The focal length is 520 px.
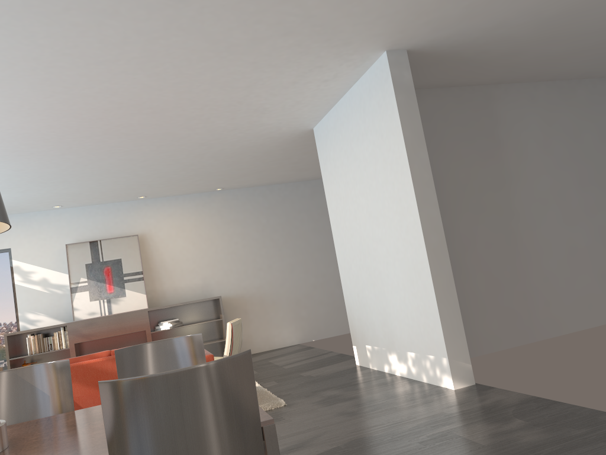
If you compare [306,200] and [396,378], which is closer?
[396,378]

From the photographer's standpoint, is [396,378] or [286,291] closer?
[396,378]

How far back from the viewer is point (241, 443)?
5.31 feet

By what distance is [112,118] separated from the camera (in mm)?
5416

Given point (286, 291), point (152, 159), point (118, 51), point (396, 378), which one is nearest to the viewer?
point (118, 51)

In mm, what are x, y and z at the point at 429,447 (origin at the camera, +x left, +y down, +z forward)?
(-792, 1407, 3291)

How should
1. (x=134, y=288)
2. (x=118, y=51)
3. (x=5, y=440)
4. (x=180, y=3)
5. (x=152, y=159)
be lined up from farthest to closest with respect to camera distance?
(x=134, y=288)
(x=152, y=159)
(x=118, y=51)
(x=180, y=3)
(x=5, y=440)

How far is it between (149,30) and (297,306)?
7.12 meters

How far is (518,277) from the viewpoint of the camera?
20.3ft

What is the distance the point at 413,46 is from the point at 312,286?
6186 mm

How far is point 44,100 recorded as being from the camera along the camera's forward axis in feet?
15.5

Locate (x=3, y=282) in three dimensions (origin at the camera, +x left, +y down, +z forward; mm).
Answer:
(5060, 1003, 8876)

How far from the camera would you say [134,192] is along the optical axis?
8.96 metres

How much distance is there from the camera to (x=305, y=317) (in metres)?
10.2

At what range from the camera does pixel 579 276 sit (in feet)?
21.2

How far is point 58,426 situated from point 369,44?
3.87 meters

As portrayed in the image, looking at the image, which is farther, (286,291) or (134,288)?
(286,291)

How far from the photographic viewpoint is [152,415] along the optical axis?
151 centimetres

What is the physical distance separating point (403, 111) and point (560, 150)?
294cm

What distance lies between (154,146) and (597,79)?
5924 mm

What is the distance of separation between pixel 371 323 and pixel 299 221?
182 inches

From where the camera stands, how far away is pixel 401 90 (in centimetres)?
492

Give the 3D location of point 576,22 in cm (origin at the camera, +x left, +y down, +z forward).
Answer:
(-265, -193, 507)
